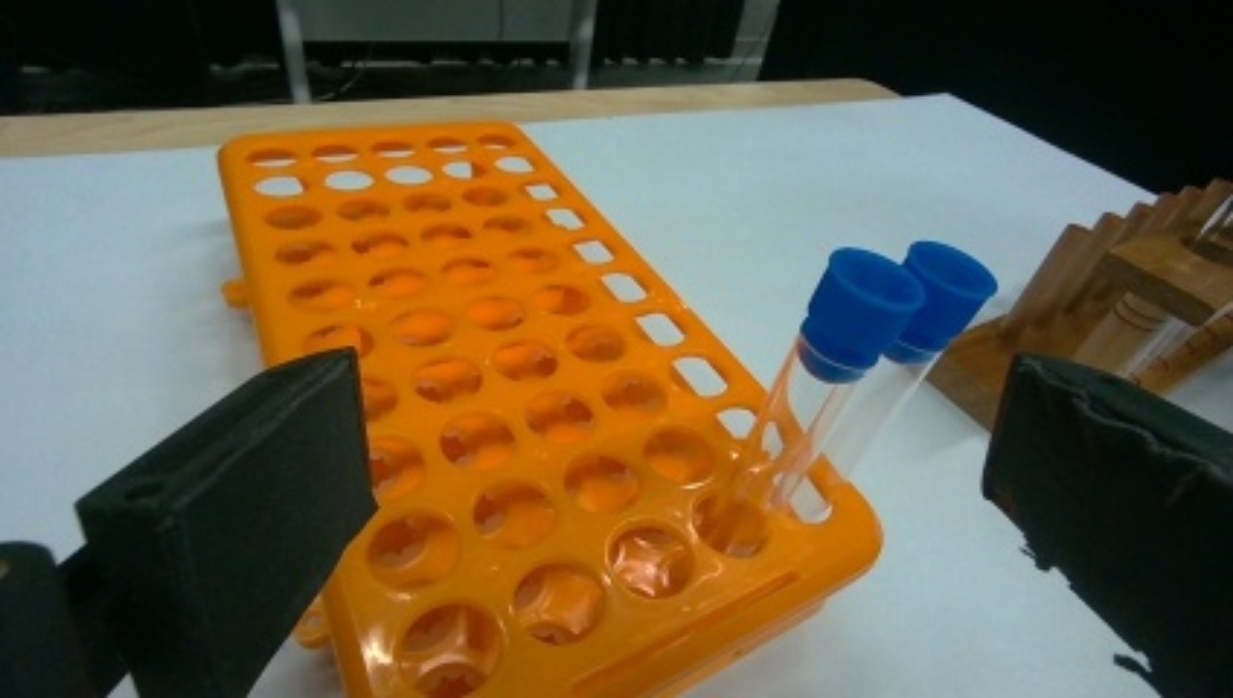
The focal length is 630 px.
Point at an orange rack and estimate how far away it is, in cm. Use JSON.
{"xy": [527, 583], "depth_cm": 13.4}
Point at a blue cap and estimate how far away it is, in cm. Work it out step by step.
Pixel: (868, 298)
Edges: (830, 380), (885, 261)
Size in the image = sqrt((885 - 830)^2 + (380 - 261)^2) = 131 px
Real size: about 2.2 cm
Distance = focal length * real size / size in the image = 630 * 2.2 / 131 = 10.6 cm
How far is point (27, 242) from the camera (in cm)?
24.9
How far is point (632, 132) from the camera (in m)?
0.43
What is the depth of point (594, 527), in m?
0.14
